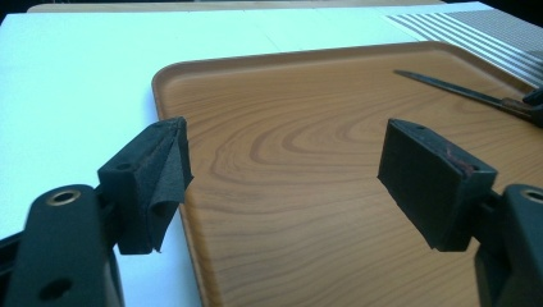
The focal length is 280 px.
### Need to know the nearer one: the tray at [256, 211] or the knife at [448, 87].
the tray

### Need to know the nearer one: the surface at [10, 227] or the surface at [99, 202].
the surface at [99, 202]

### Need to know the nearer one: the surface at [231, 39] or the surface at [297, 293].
the surface at [297, 293]

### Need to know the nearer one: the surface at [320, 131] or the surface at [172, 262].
the surface at [172, 262]

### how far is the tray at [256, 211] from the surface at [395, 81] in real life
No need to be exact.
222 mm

